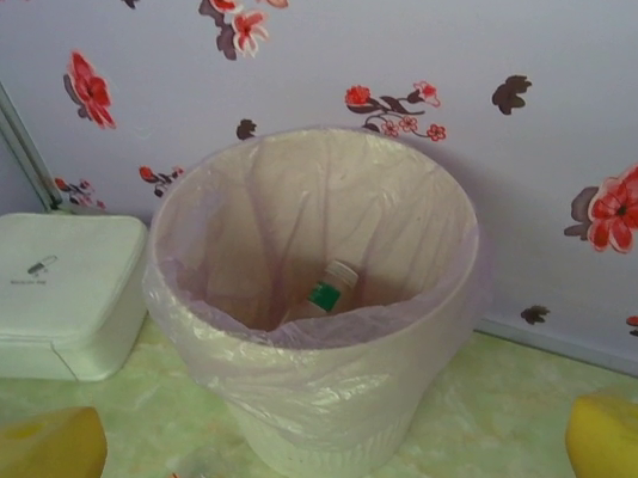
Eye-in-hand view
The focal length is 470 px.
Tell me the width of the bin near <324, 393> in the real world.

10.3 inches.

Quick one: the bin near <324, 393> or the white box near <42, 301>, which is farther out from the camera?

The white box.

